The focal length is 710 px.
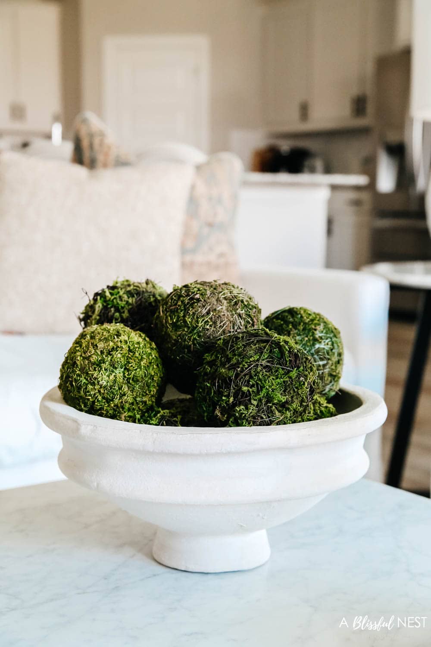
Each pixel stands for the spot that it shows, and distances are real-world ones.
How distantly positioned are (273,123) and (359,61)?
107 cm

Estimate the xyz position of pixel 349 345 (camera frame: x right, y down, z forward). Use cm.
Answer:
(33, 5, 177)

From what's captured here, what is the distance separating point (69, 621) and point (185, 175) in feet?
4.81

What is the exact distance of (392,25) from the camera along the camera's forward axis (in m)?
5.70

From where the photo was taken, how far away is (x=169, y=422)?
59 cm

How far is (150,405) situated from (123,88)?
6.52m

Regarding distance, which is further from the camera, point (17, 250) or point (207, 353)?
point (17, 250)

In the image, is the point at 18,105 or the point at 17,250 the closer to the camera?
the point at 17,250

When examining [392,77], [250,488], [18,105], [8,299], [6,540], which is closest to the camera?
[250,488]

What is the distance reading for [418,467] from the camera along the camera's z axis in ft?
7.84

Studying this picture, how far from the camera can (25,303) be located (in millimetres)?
1714

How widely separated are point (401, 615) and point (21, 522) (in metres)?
0.39

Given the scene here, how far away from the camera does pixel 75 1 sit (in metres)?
6.89

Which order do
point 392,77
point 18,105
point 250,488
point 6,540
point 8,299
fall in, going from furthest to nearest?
point 18,105 → point 392,77 → point 8,299 → point 6,540 → point 250,488

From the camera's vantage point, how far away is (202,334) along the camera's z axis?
61 cm

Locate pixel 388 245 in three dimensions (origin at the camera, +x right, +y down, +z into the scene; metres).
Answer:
(1.38, -0.62, 5.69)

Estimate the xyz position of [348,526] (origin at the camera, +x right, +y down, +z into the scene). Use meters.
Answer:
(0.14, 0.21, 0.74)

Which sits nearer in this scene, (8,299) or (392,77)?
(8,299)

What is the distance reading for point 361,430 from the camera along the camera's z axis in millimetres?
562

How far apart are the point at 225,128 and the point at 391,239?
2.05 meters

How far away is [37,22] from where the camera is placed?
23.1 ft

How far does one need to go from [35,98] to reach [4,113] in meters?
0.34

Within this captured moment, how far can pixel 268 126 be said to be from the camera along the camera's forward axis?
22.2ft
